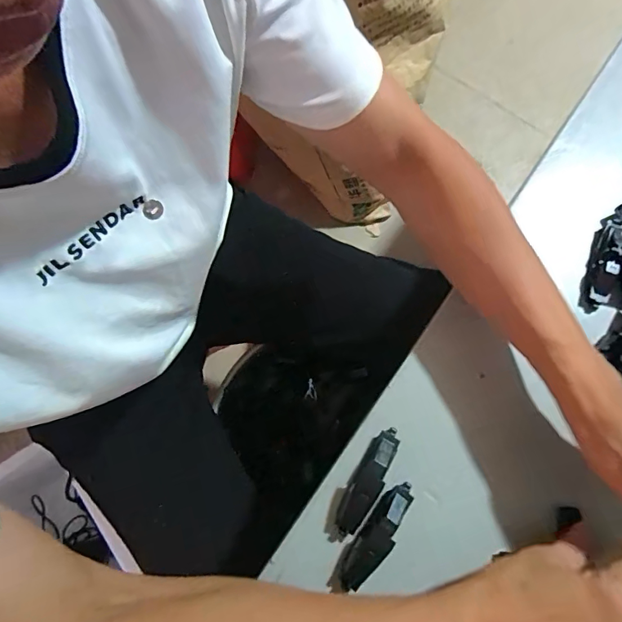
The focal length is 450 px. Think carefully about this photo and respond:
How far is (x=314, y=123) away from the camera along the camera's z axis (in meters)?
0.289

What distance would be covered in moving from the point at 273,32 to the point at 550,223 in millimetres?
321

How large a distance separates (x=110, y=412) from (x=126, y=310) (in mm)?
220

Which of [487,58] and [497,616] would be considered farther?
[487,58]

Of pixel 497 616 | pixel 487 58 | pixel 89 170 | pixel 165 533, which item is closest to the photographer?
pixel 89 170

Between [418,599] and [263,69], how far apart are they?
332 mm

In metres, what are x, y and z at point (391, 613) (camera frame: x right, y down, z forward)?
(0.048, 0.181, 0.268)

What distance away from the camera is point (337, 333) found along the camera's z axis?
565 millimetres

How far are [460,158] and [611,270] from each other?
0.559ft

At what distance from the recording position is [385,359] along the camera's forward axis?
546mm

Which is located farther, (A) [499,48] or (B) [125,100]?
(A) [499,48]

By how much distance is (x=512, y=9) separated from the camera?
4.518 feet

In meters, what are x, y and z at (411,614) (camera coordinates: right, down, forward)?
(0.060, 0.181, 0.266)

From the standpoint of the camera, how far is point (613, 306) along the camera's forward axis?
0.376 metres

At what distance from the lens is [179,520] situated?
1.435 feet

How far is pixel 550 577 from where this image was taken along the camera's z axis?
0.264m

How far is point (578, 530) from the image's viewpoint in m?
0.320

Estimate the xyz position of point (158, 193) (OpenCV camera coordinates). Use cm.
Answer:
(-9.4, -7.2, 27.5)

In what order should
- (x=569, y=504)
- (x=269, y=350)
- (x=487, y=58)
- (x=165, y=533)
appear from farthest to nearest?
1. (x=487, y=58)
2. (x=269, y=350)
3. (x=165, y=533)
4. (x=569, y=504)

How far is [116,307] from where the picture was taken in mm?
289

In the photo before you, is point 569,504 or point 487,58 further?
point 487,58

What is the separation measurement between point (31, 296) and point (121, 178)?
79 mm

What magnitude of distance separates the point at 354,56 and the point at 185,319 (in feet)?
0.716
